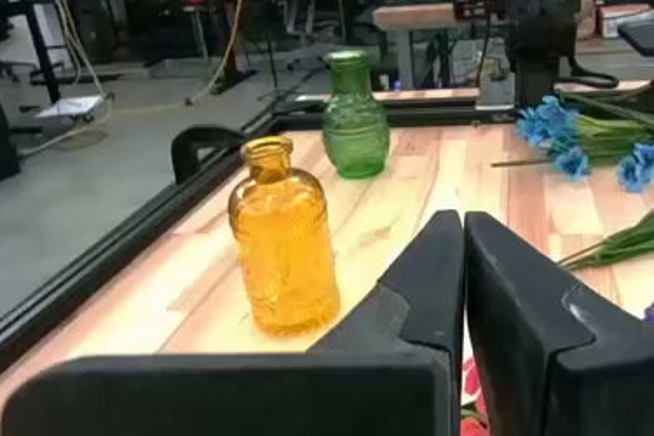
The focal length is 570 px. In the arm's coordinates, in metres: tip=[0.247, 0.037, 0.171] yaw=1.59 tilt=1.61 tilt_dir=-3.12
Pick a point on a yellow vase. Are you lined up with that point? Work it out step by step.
Yellow vase: at (276, 203)
Going straight down, the gripper lands: below the picture
Gap right in the picture ≈ -0.104 m
Gap up in the picture ≈ 0.230 m
Picture right, in the arm's axes = (cos(yaw), sin(yaw)) = (cos(1.59), sin(1.59)) = (-0.019, 1.000)
Picture up, in the arm's axes = (-sin(yaw), cos(yaw)) = (-1.000, -0.019)
Move = gap right × picture right + gap up × picture up = -0.104 × (-0.019, 1.000) + 0.230 × (-1.000, -0.019) = (-0.228, -0.108) m
New position = tip + move = (0.247, 0.037) + (-0.228, -0.108) = (0.019, -0.071) m
Distance to move = √((-0.228)² + (-0.108)²) = 0.252 m
Lined up (within 0.02 m)? 0.252 ≥ 0.02, so no
